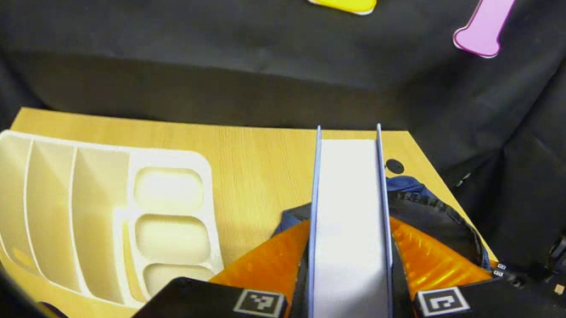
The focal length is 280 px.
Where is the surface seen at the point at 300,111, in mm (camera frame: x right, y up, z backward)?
(38, 117, -587)

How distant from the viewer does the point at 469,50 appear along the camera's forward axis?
484 millimetres

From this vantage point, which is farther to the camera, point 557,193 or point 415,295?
point 557,193

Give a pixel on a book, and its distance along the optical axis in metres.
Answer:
[350, 259], 0.111 metres

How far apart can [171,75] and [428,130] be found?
25.85 inches

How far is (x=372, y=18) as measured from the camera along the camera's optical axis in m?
0.419

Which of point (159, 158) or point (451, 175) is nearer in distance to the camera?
point (159, 158)

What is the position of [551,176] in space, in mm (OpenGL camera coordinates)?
(897, -134, -601)

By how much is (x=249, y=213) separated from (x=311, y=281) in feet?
1.290

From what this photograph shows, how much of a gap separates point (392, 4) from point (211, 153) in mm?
494

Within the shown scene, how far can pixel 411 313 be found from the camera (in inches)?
2.65

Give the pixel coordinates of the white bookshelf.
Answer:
(100, 217)

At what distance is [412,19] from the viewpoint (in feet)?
1.399

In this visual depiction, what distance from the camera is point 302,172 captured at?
573mm

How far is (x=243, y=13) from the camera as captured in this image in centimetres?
37.5

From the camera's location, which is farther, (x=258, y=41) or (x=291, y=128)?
(x=291, y=128)

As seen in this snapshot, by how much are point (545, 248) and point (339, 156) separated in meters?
1.368

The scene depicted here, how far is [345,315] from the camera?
0.310 ft

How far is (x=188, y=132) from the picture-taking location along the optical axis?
57.2 cm
